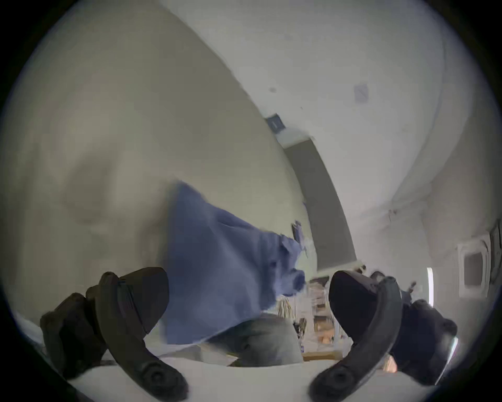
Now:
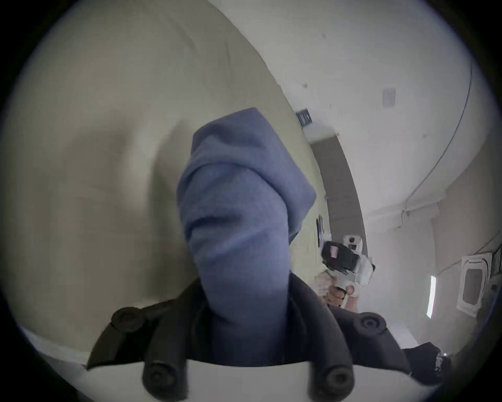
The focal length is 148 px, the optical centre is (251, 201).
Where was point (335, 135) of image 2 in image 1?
[309, 138]
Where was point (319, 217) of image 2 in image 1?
[296, 222]
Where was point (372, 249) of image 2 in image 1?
[360, 252]
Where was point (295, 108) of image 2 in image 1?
[264, 114]
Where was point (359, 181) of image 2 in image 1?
[340, 184]
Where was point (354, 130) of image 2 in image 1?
[329, 132]
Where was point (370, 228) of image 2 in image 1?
[358, 231]
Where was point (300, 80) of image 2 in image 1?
[268, 84]
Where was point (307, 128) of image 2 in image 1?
[280, 134]
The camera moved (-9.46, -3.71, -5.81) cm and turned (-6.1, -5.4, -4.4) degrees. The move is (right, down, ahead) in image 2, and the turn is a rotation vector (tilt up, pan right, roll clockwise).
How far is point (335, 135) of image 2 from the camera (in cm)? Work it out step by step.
Same point in image 1: (309, 138)
Lens distortion: too large to triangulate
Depth by eye ~ 123.6 cm
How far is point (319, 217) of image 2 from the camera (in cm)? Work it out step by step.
Same point in image 1: (296, 222)
Lens distortion: too large to triangulate
Depth by eye ~ 80.6 cm
